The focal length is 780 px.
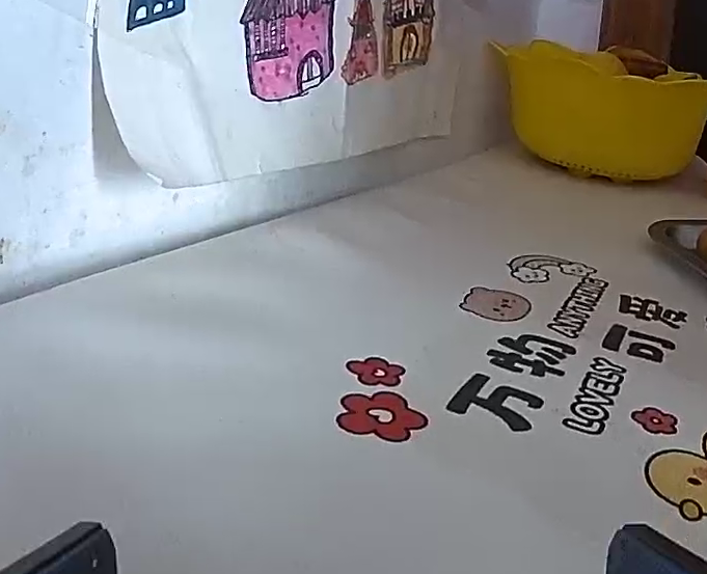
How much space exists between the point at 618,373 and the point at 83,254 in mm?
227

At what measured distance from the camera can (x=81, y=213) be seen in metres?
0.303

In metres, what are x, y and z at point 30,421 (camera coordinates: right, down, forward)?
(-0.091, 0.037, 0.200)

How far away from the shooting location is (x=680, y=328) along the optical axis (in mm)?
348

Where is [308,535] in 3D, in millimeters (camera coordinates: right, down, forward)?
(-12, 65, 196)

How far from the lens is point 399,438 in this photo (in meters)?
0.243

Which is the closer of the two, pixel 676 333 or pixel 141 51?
pixel 141 51

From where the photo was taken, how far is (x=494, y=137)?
2.276 ft

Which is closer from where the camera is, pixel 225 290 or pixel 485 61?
pixel 225 290

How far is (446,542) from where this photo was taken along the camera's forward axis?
19.8 centimetres

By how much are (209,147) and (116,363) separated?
0.439 feet

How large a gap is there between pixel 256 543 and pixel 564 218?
0.373 m

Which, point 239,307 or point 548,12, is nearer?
point 239,307

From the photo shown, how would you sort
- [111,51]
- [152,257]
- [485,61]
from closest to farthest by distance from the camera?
[111,51], [152,257], [485,61]

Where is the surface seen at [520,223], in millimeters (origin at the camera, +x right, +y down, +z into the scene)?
(106, -41, 482)

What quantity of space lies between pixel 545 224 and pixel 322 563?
34.7 centimetres

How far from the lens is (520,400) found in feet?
0.898

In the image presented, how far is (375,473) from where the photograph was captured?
225mm

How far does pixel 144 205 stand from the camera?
1.101 feet

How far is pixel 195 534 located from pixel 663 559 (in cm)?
12.0

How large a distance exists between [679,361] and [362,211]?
0.694ft

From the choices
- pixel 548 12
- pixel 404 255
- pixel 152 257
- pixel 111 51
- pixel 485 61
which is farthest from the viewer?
pixel 548 12

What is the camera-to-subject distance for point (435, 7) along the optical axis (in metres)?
0.528
